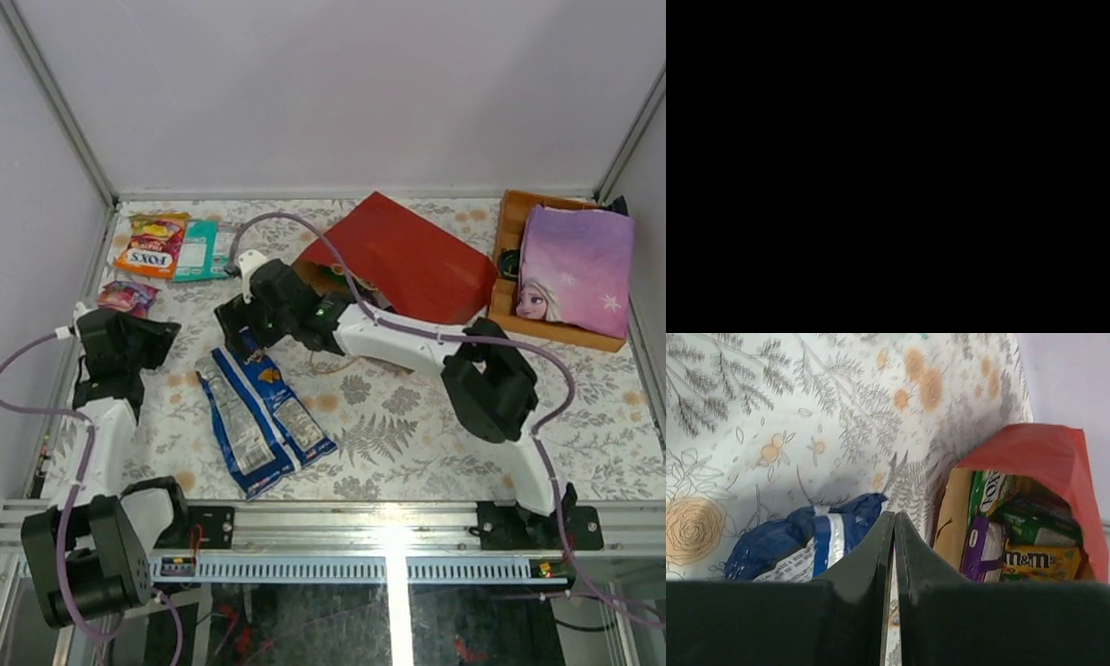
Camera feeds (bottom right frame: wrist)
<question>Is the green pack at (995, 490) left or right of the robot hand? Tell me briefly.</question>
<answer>It's right for the green pack at (995, 490).</answer>
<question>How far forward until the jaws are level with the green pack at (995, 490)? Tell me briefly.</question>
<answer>8.8 inches in the pointing direction.</answer>
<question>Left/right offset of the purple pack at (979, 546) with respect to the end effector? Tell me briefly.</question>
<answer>Just about 4.5 inches right.</answer>
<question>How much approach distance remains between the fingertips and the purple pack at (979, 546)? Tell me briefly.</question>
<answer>5.9 inches from the fingertips.</answer>
